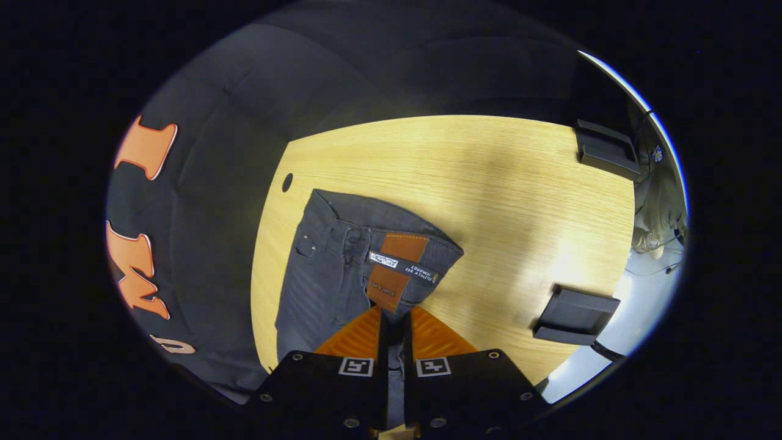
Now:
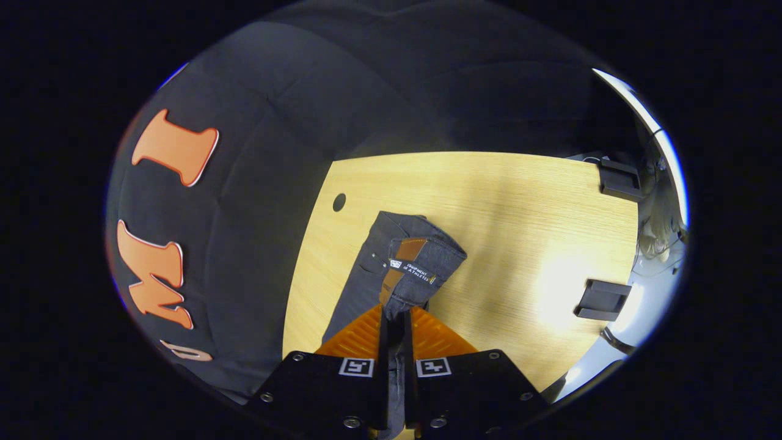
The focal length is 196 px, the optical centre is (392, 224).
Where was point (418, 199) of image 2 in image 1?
[350, 175]
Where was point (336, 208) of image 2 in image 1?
[284, 188]
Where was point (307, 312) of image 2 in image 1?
[264, 298]
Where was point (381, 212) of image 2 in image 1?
[314, 191]
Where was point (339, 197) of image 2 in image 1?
[288, 177]
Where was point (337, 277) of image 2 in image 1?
[282, 261]
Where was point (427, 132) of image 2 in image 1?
[392, 109]
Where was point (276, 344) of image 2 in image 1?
[247, 332]
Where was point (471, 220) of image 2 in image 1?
[399, 195]
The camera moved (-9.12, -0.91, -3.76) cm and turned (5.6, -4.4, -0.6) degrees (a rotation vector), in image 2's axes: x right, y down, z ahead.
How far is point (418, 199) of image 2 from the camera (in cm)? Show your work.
Match in image 1: (350, 175)
Lens distortion: too large to triangulate
Depth by eye ≈ 35.3 cm
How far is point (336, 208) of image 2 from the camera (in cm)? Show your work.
Match in image 1: (284, 188)
Lens distortion: too large to triangulate
Depth by eye ≈ 51.7 cm
